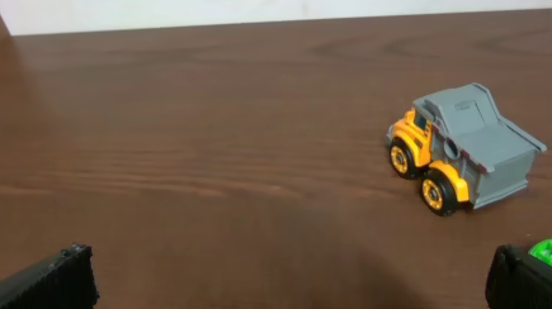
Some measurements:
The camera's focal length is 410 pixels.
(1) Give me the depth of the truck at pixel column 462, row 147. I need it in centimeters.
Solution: Depth: 26.5 cm.
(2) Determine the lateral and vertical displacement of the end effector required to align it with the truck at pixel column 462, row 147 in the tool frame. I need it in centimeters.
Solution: Move 11.5 cm to the right and 5.9 cm down.
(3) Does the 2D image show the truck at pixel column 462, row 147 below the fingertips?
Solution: No.
